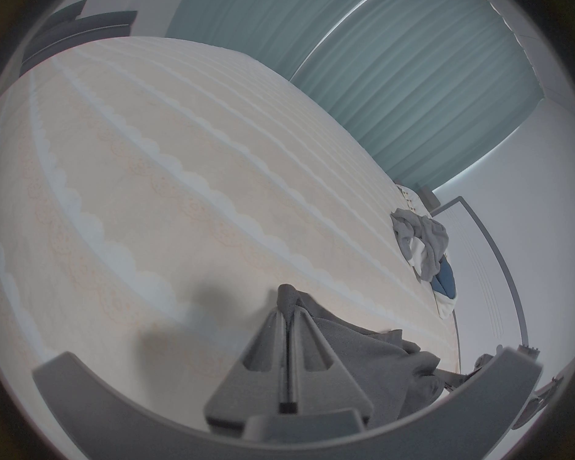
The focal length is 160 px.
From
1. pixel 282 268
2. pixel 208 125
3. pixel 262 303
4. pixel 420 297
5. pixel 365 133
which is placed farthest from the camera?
pixel 365 133

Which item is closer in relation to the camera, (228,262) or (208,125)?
(228,262)

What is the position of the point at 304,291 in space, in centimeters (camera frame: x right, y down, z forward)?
(1.4, 5.2, 12.8)

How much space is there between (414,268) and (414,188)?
150.4cm

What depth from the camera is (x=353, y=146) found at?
2.252ft

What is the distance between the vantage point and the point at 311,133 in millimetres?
359

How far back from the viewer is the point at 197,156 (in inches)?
4.95

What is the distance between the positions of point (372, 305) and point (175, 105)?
0.35m

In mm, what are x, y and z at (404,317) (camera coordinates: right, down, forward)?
(205, 153, 218)

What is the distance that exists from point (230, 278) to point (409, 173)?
1.82 m

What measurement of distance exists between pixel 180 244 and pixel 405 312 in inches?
13.64

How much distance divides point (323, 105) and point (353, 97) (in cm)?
25.6

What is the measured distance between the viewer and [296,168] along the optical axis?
0.22m

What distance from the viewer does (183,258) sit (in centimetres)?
8.7

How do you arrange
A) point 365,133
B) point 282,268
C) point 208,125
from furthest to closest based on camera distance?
1. point 365,133
2. point 208,125
3. point 282,268

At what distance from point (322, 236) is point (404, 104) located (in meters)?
1.50

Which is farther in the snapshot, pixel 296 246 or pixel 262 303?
pixel 296 246

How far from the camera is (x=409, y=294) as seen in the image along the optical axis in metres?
0.28

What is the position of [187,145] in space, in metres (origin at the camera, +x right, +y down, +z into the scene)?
(-0.095, -0.081, 0.124)

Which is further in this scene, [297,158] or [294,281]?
[297,158]

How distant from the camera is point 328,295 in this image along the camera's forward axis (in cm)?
14.2

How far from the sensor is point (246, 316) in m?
0.09

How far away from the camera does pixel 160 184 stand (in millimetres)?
95
